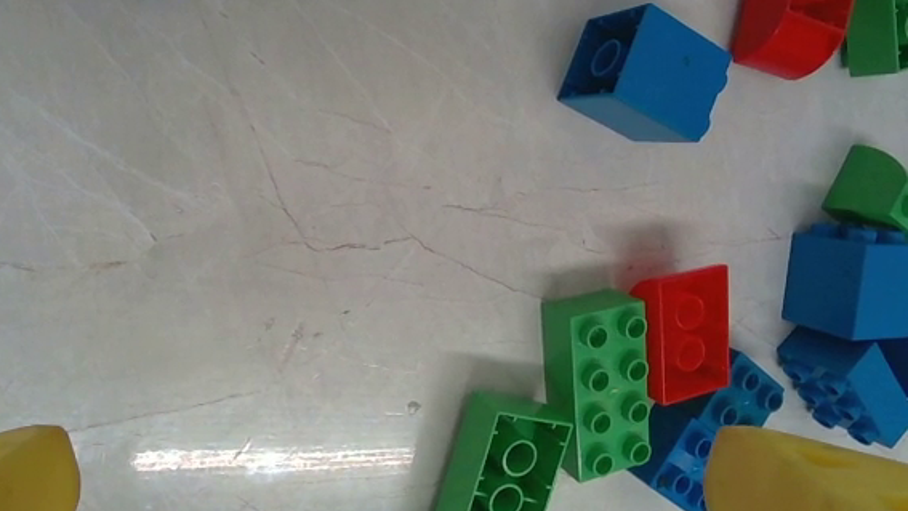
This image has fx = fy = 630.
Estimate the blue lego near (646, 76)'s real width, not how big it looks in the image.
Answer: 5.0 cm or so.
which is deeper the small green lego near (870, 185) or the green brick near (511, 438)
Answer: Looks like the small green lego.
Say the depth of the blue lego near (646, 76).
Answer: Around 19.8 cm.
